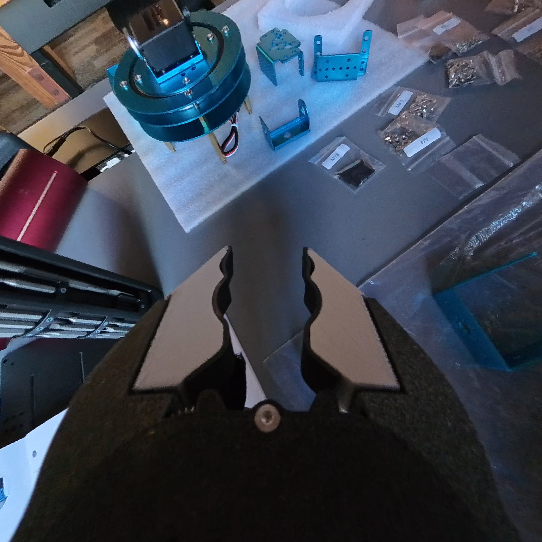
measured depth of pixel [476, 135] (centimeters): 20.3
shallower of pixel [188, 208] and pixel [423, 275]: pixel [423, 275]
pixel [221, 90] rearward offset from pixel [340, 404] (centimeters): 12.1
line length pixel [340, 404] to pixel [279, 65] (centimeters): 35.3
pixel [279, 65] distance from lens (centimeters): 27.3
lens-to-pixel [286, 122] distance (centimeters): 24.8
